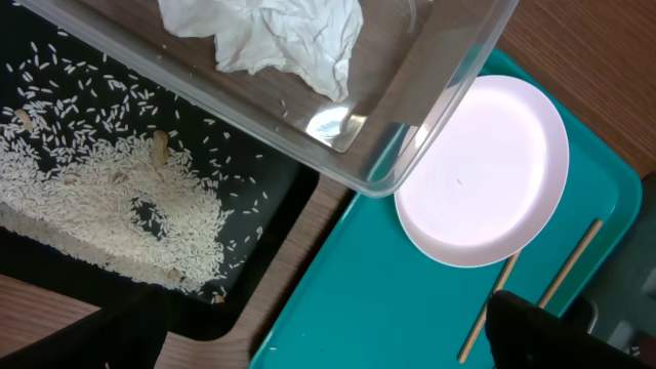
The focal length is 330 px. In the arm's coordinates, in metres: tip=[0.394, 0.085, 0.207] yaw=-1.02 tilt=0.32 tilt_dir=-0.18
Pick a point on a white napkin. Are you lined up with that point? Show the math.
White napkin: at (292, 35)
Going straight down, the gripper lands at: (276, 172)
Gap right in the picture ≈ 0.014 m
Gap up in the picture ≈ 0.112 m
Picture right, in the arm's axes = (cos(yaw), sin(yaw)) = (cos(-1.02), sin(-1.02)) = (0.523, -0.852)
Picture up, in the arm's axes = (-sin(yaw), cos(yaw)) = (0.852, 0.523)
Move = gap right · picture right + gap up · picture up = 0.014 · (0.523, -0.852) + 0.112 · (0.852, 0.523) = (0.103, 0.047) m
Target = tip + move = (0.394, 0.085) + (0.103, 0.047) = (0.497, 0.132) m
Length of the move = √(0.103² + 0.047²) = 0.113 m
Lined up (within 0.02 m)? 0.113 ≥ 0.02, so no
